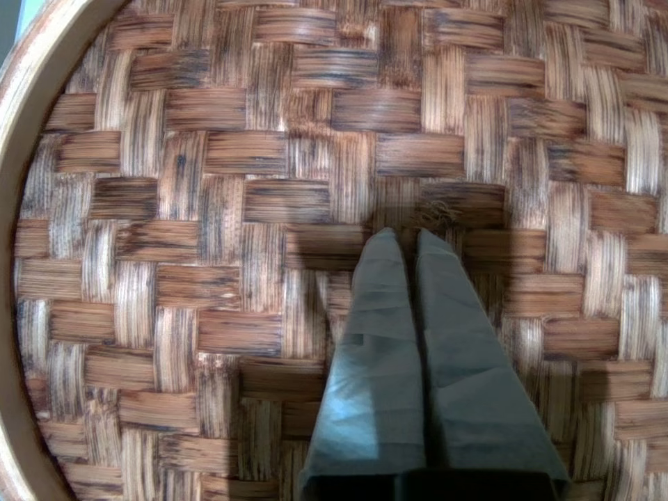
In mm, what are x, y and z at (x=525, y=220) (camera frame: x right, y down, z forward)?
(55, -8, 124)

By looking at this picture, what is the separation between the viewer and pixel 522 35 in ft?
0.424

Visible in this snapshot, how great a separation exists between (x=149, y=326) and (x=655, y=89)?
0.551 ft

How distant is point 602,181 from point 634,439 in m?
0.077

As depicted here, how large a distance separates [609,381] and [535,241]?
0.047m

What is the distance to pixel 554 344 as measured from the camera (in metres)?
0.124

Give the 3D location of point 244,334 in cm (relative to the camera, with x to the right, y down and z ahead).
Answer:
(-2.5, 2.4, 13.0)

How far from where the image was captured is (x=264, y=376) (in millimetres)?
130

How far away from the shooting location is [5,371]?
0.448 ft

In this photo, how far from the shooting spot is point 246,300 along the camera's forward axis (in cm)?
13.0

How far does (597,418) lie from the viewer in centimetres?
12.5

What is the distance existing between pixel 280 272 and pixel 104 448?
0.075 metres

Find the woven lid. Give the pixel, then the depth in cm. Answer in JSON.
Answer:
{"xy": [199, 208], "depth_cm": 13.2}

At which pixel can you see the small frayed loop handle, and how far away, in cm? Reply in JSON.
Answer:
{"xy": [437, 207], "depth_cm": 12.5}

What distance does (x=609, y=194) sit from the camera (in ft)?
0.412

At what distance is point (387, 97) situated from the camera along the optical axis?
128 mm
